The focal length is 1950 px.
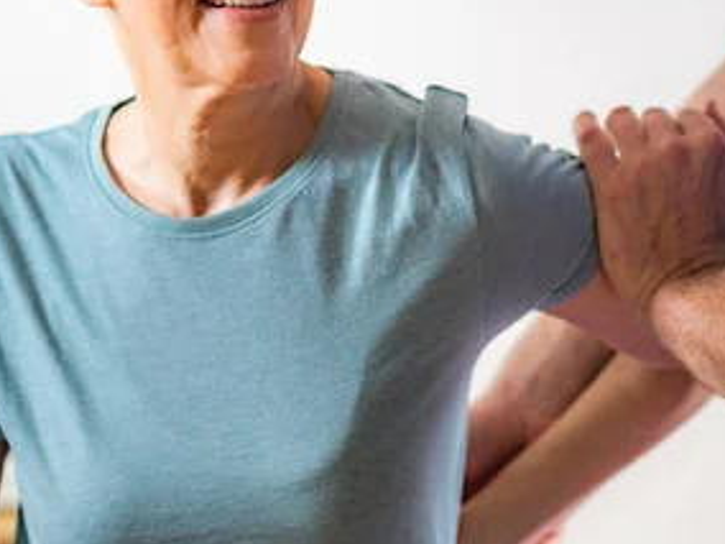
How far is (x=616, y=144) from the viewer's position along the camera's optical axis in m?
1.60

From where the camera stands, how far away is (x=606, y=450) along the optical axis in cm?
178

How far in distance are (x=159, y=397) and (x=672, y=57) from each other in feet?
6.11

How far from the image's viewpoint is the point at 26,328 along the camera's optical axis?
154 centimetres

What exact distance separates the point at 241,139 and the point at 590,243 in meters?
0.30

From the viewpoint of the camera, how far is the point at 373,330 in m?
1.50

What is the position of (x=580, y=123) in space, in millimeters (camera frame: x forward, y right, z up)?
(1624, 182, 124)

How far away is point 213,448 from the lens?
4.95 feet

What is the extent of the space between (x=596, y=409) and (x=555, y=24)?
1.48 meters

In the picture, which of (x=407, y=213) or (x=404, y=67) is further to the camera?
(x=404, y=67)

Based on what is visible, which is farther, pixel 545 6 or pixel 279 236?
pixel 545 6

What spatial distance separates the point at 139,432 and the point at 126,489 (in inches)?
1.7

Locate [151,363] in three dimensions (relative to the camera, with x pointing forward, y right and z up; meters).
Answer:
(1.53, -0.16, -0.07)

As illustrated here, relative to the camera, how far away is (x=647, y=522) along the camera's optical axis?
130 inches

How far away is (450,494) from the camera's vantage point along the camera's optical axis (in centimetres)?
161

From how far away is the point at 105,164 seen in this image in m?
1.59

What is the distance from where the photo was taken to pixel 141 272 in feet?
5.04

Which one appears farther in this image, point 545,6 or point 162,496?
point 545,6

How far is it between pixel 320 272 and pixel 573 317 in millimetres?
280

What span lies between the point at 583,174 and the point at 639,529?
181cm

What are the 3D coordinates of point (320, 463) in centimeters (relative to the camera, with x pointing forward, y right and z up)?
(149, -3, -14)
